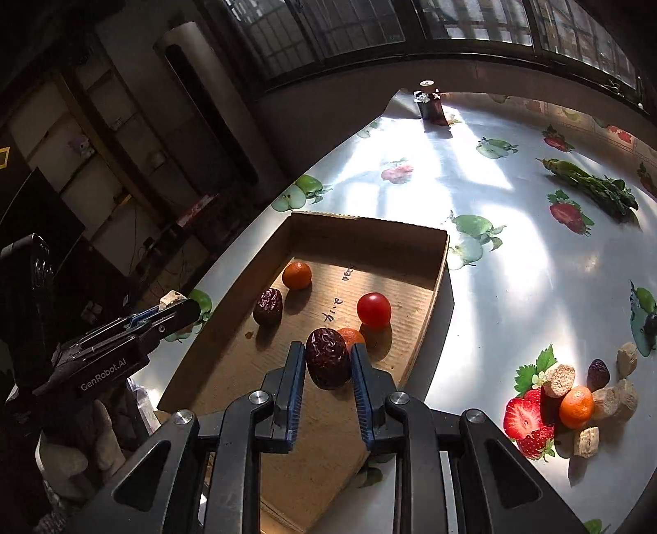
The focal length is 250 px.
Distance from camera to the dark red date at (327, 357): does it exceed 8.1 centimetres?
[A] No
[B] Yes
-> [B]
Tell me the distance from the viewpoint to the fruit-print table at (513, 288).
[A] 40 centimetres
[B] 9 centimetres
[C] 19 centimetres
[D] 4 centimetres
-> [C]
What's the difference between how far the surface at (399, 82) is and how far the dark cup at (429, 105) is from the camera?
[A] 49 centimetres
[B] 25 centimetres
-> [A]
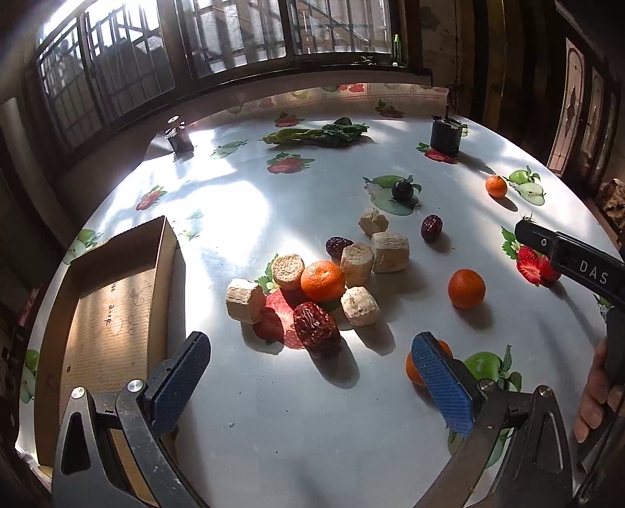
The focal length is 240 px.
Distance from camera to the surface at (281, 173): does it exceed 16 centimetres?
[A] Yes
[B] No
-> [A]
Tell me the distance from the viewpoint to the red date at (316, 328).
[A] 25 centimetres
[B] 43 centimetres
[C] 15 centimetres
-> [C]
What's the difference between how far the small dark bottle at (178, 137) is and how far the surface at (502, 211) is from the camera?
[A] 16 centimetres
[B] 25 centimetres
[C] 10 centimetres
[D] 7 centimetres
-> [B]
